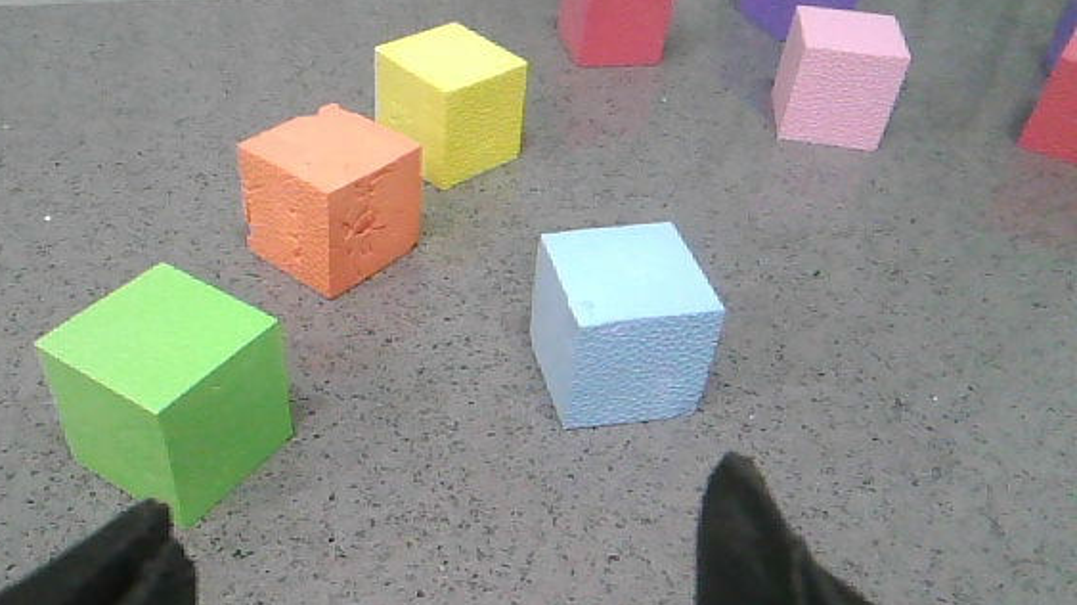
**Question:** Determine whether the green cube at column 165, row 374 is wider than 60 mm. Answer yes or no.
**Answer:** yes

